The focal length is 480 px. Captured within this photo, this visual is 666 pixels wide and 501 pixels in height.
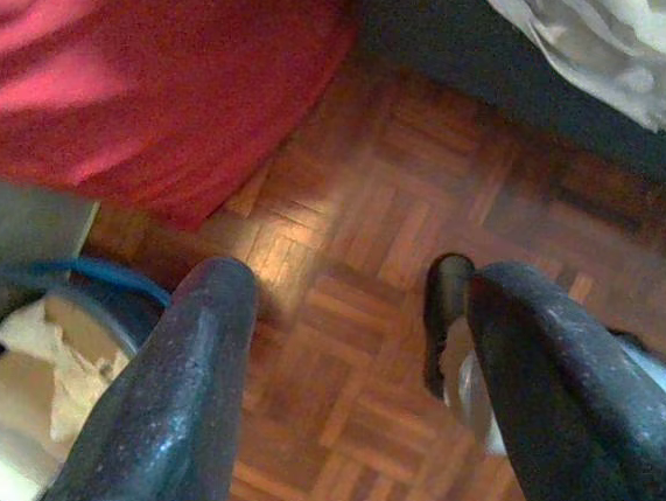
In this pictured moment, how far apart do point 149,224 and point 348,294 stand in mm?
293

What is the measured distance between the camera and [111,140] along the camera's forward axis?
0.36 metres

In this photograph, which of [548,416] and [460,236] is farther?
[460,236]

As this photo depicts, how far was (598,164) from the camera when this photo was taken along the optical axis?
25.27 inches

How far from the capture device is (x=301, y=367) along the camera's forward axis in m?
0.66

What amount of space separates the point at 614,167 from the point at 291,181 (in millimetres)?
443

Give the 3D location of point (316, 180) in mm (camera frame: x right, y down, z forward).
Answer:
(-24, -95, 642)

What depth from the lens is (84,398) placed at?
49.5 cm

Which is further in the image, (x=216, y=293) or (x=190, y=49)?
(x=190, y=49)

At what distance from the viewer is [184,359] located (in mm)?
63

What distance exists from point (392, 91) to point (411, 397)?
0.42 m

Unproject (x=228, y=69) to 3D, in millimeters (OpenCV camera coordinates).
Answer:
(-96, -164, 425)

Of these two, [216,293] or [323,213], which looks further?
[323,213]

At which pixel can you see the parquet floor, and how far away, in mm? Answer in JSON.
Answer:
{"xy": [337, 362], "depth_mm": 654}

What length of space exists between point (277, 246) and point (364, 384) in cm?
22.9

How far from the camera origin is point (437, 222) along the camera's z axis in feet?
2.11

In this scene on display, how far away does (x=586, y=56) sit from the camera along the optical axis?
40.7 centimetres

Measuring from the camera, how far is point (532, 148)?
0.64m
